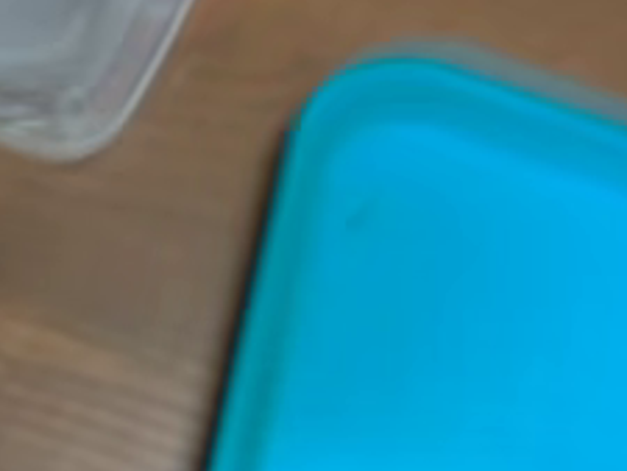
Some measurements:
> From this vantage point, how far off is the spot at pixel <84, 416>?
0.24 metres
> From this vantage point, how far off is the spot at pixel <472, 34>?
0.34 metres
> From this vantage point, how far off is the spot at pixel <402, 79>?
0.30 metres
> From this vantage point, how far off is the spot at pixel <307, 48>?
0.31 metres
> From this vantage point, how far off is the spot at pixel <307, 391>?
0.25 metres
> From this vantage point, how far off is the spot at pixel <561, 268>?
0.30 metres
